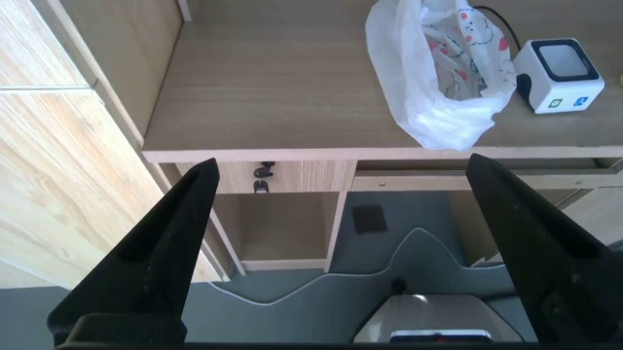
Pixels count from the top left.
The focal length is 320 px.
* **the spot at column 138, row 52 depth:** 464 mm.
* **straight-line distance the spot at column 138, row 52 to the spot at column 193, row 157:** 168 mm.
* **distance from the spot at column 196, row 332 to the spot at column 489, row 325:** 826 mm.
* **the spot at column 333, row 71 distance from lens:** 582 mm.
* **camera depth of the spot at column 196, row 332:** 993 mm.
